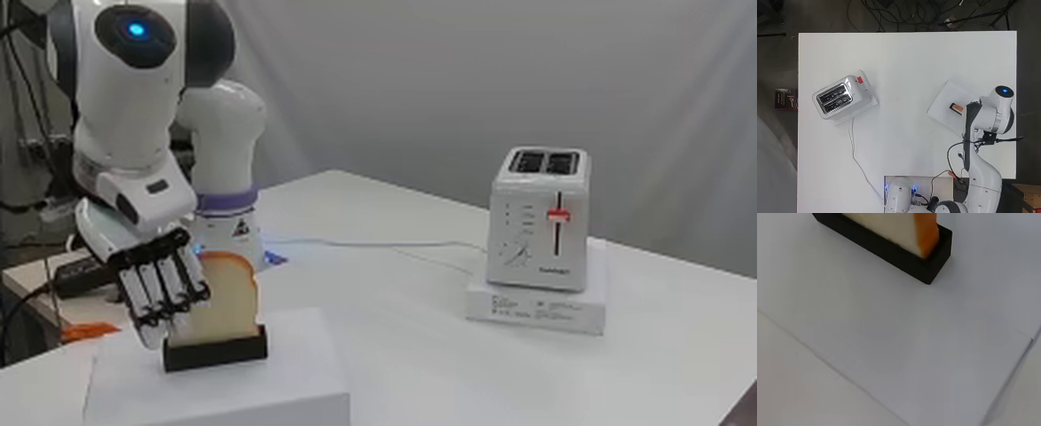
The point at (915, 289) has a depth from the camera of 19.1 centimetres.
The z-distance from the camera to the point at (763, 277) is 21.1 centimetres.
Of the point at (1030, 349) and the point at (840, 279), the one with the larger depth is the point at (840, 279).
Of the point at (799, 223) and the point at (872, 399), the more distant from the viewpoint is the point at (799, 223).
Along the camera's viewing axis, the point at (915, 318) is 18.5 centimetres out.
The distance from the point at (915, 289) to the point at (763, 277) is 11.9 centimetres.
